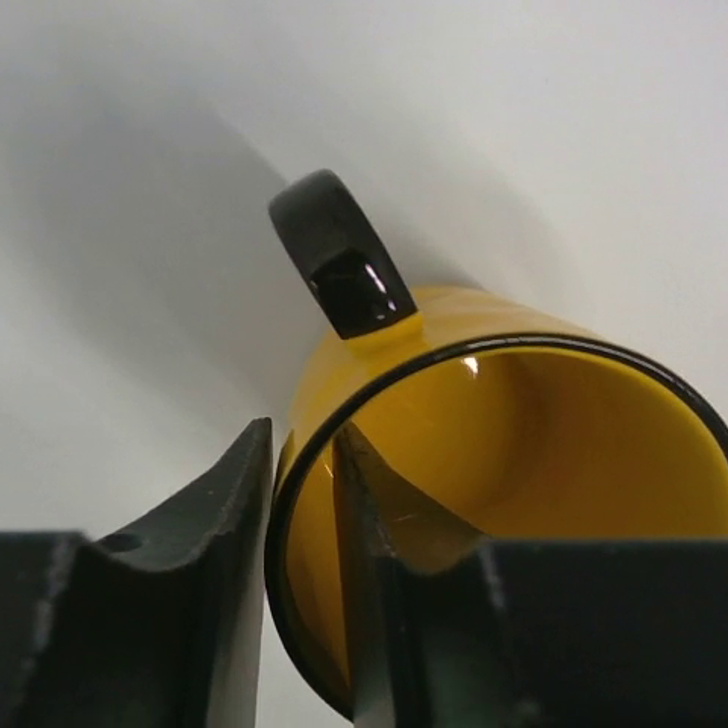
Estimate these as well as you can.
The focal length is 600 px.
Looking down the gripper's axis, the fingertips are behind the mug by 0.5 inches.
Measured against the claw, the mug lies right.
